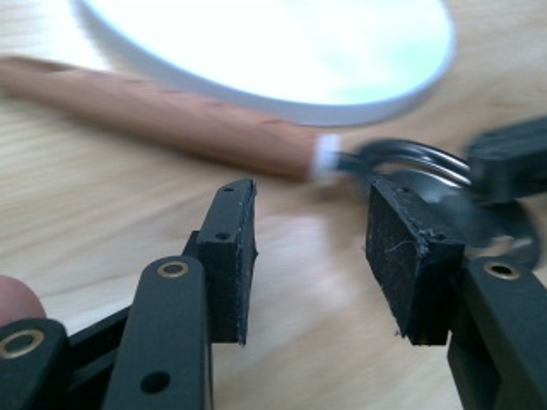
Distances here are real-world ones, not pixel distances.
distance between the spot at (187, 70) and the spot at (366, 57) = 8.9 cm
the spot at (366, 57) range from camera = 17.9 cm
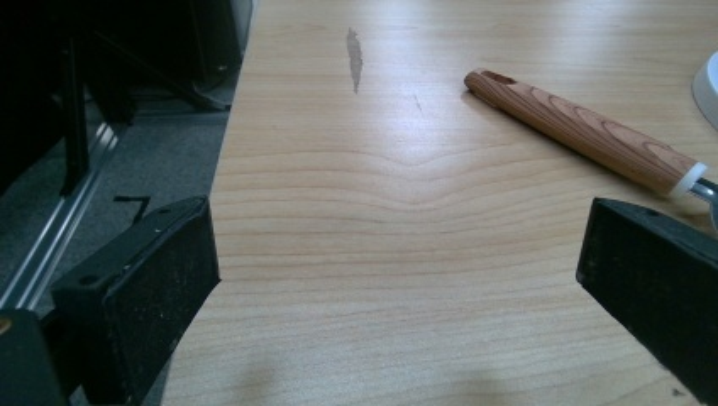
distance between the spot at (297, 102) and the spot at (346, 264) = 11.3 cm
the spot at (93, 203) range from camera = 101.1 cm
